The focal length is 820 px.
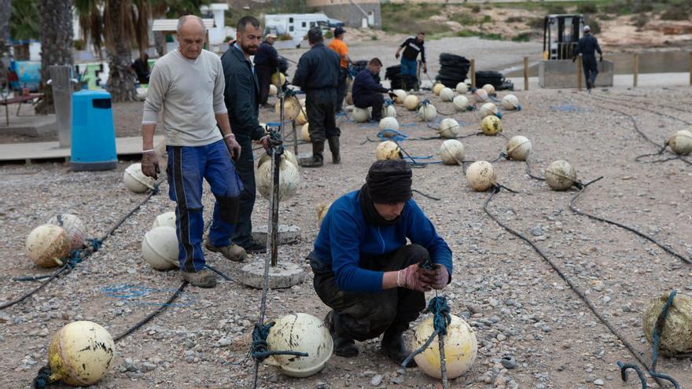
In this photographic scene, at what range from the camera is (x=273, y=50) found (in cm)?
1173

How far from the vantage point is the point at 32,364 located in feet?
16.1

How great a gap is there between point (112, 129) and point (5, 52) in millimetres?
9082

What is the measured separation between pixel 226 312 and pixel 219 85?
5.82 feet

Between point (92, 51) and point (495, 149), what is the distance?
139 feet

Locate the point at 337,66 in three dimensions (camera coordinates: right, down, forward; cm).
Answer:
(-12, -183, 1167)

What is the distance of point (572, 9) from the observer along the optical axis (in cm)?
7581

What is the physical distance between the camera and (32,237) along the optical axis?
6898mm

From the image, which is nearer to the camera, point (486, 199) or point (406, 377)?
point (406, 377)

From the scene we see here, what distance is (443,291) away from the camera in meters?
6.07

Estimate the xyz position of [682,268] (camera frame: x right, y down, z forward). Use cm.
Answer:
(265, 58, 646)

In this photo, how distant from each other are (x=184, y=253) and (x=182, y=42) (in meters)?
1.60

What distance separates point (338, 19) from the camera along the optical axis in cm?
7588

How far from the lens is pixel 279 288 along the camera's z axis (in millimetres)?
6242

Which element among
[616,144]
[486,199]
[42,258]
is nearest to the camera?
[42,258]

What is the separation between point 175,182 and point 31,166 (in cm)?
726

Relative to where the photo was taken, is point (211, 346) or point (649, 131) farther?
point (649, 131)

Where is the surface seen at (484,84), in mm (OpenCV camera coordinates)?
(4100, -3271, 24328)

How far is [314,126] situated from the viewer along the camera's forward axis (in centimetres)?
1181

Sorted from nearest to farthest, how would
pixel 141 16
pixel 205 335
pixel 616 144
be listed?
pixel 205 335 → pixel 616 144 → pixel 141 16

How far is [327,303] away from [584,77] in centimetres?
2323

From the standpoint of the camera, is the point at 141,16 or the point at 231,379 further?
the point at 141,16

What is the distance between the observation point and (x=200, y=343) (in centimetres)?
525
